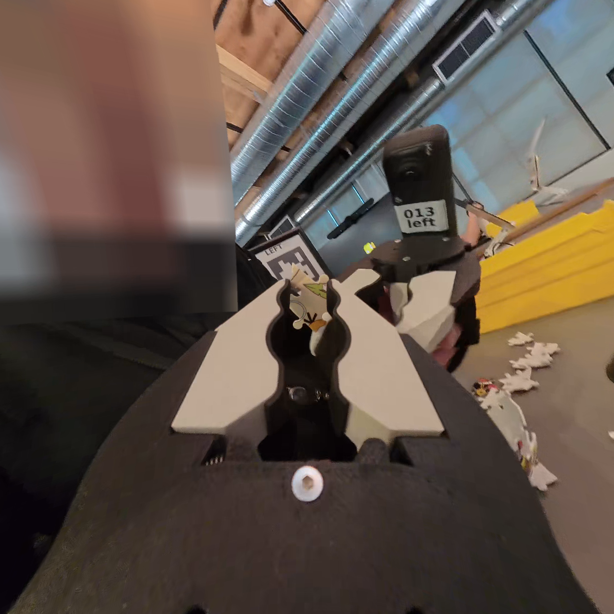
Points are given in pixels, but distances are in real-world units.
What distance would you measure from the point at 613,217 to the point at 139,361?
0.777 m

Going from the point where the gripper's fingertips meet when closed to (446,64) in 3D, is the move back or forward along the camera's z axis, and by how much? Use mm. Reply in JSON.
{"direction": "forward", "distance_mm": 3255}

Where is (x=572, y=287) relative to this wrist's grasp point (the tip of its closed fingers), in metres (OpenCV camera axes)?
(0.398, -0.015, 0.233)

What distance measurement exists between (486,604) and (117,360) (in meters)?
0.304

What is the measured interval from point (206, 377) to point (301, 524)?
0.150 feet

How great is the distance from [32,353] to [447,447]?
31.4cm

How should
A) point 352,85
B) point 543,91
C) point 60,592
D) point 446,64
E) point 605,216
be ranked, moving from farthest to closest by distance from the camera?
point 543,91, point 446,64, point 352,85, point 605,216, point 60,592

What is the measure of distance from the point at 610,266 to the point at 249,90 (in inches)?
130.29

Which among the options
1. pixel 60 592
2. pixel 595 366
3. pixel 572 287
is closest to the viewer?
pixel 60 592

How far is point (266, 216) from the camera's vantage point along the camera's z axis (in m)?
4.243

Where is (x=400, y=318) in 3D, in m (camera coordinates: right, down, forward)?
(0.055, 0.007, 0.151)

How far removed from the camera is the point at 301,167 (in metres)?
3.602

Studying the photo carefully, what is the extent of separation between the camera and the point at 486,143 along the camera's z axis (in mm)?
4110

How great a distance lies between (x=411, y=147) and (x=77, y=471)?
1.182 ft

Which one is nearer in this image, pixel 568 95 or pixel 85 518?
pixel 85 518

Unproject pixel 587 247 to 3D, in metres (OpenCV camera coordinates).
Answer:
(0.391, -0.083, 0.358)

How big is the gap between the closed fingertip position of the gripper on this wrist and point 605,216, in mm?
647

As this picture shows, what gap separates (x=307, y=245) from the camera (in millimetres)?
1002

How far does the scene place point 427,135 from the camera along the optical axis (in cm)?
17.4

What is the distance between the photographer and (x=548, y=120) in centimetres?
368.0

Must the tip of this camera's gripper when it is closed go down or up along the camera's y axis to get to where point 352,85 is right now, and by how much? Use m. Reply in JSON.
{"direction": "up", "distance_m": 2.426}

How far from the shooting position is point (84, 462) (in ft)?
0.706

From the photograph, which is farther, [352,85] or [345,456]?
[352,85]

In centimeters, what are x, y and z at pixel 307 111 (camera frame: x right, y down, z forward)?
(0.9, -211.2, 278.7)

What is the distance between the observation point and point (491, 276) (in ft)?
1.444

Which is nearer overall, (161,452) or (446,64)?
(161,452)

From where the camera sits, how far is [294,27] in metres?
2.611
